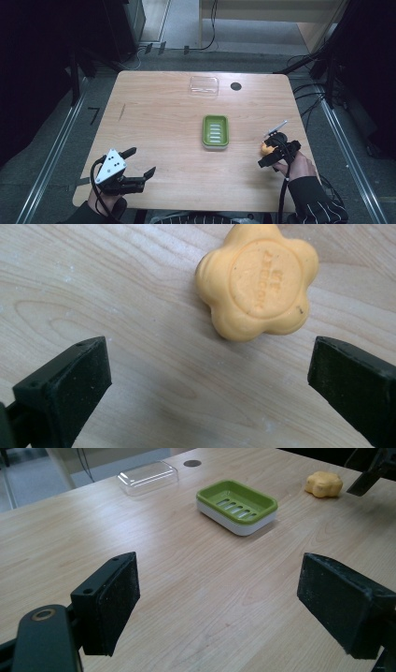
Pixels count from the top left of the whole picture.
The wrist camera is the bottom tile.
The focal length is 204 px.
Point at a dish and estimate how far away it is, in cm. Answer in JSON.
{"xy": [237, 505], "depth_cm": 38.6}
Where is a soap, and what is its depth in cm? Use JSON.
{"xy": [324, 484], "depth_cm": 38.6}
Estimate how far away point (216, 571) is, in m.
0.289
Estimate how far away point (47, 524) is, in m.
0.393
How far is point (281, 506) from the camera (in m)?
0.391
